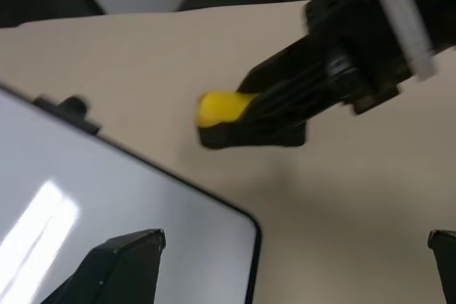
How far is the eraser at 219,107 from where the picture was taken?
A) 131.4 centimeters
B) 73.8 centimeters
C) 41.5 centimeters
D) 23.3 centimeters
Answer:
D
